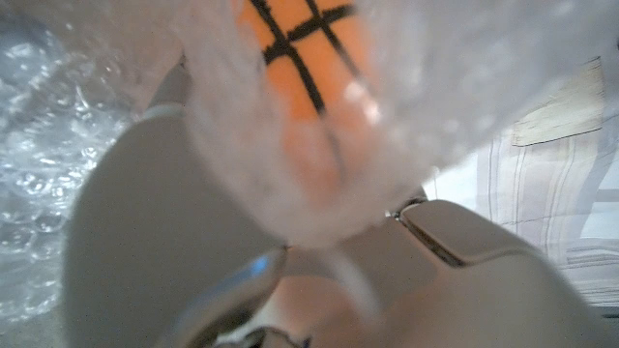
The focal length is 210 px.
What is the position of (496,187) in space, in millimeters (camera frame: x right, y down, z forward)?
(406, 15, 456)

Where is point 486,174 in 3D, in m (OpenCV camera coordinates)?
(0.375, -0.009, 0.443)

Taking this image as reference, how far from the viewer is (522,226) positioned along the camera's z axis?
493mm

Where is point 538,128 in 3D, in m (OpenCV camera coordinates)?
(0.400, -0.081, 0.369)

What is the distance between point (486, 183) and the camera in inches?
17.90

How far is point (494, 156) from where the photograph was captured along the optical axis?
415mm

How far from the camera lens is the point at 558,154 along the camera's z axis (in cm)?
38.3

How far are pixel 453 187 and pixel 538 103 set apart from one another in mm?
185

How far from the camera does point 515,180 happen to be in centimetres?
43.8

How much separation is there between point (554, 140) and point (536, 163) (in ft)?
0.159

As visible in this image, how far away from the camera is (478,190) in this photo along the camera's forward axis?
0.469 m

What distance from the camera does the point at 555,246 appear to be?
0.497 metres

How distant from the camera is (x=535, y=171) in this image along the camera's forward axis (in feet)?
1.369

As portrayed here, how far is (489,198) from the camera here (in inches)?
18.69
